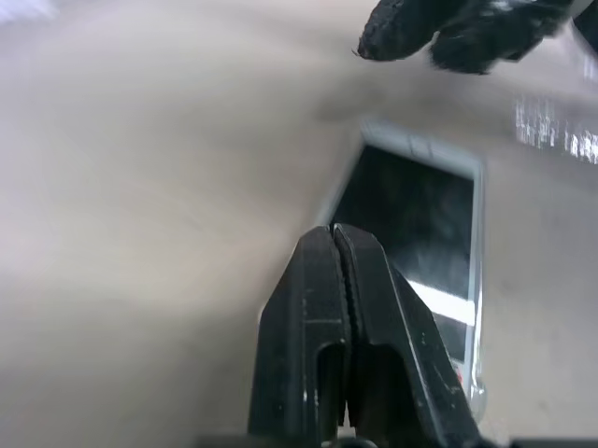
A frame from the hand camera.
Range to point (237, 264)? Tell me briefly.
=> I'd say 121 mm.
Range to point (334, 247)? Tell me briefly.
=> I'd say 80 mm.
Range to point (277, 243)? Tell me briefly.
=> I'd say 128 mm.
Range to point (474, 274)? Tell me briefly.
=> I'd say 131 mm.
Range to point (489, 187)? Tell me briefly.
=> I'd say 162 mm.
Range to point (215, 324)? Tell me briefly.
=> I'd say 106 mm.
